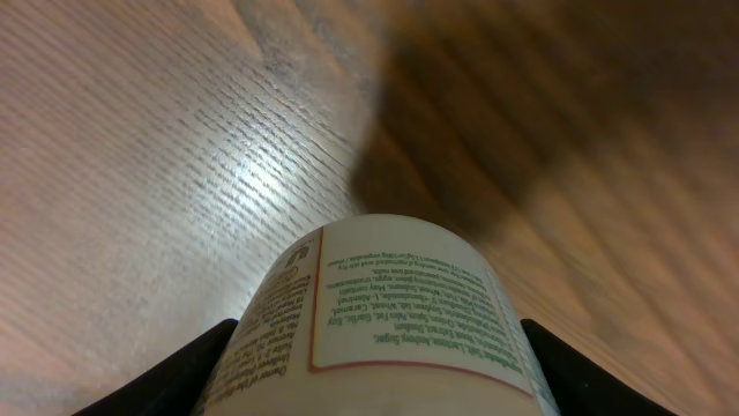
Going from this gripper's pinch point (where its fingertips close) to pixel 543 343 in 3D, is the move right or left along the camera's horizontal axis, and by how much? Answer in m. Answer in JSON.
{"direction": "right", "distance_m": 0.037}

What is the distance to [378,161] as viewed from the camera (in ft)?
0.430

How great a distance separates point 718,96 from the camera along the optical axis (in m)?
0.115

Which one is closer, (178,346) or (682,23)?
(682,23)

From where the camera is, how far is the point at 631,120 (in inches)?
4.72

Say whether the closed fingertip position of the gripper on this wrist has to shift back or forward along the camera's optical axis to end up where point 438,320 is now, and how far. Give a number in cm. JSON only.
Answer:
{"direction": "back", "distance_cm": 3.1}

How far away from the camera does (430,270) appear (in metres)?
0.075

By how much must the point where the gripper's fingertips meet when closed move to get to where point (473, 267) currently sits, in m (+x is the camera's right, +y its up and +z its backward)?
(0.023, 0.021, 0.012)

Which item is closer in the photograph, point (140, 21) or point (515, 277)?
point (140, 21)

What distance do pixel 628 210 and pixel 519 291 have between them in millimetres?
48

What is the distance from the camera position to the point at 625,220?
0.132m

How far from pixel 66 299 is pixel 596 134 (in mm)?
224

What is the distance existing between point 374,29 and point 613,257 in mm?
117

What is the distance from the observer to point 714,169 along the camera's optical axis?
0.405 ft

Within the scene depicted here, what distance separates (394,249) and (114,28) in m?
0.118

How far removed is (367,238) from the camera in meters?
0.082

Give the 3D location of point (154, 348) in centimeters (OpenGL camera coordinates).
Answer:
(-10.2, -6.5, -17.3)

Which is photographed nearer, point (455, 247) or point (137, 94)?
point (455, 247)

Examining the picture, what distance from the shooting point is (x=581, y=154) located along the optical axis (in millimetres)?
125

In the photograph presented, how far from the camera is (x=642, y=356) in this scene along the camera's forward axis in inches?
6.05

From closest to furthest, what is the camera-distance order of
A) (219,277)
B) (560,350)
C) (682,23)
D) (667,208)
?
(560,350), (682,23), (667,208), (219,277)

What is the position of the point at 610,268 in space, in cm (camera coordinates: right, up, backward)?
(8.9, -2.3, -14.0)

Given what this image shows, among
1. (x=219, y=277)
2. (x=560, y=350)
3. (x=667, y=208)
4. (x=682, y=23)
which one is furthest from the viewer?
(x=219, y=277)

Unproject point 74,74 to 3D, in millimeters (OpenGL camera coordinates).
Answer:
(-102, 46, -127)

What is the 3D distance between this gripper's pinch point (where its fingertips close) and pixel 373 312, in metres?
0.035

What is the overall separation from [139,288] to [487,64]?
16.4cm

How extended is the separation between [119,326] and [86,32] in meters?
0.123
